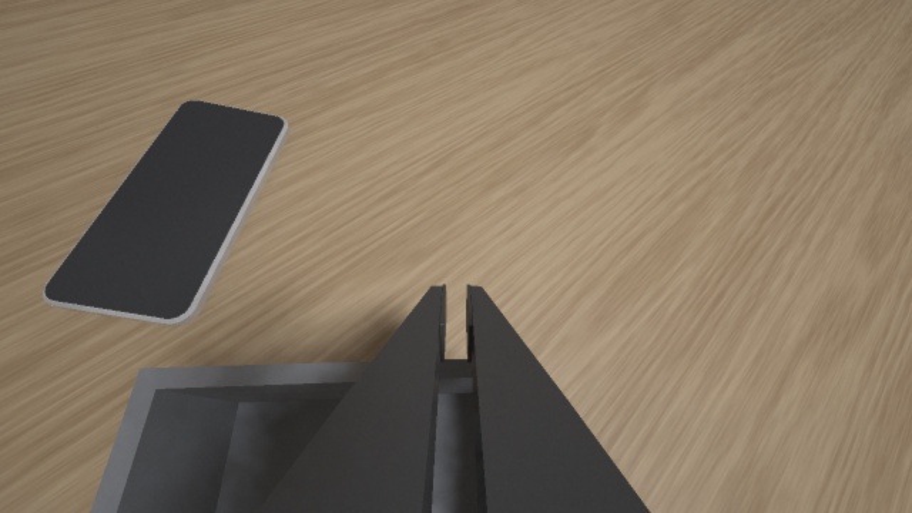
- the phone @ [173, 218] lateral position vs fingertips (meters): 0.159 left
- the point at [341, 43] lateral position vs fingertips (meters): 0.099 left
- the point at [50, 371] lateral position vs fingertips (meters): 0.189 left
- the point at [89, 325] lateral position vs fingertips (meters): 0.182 left
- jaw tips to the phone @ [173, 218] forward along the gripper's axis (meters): 0.075
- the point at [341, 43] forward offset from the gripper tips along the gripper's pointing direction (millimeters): 237
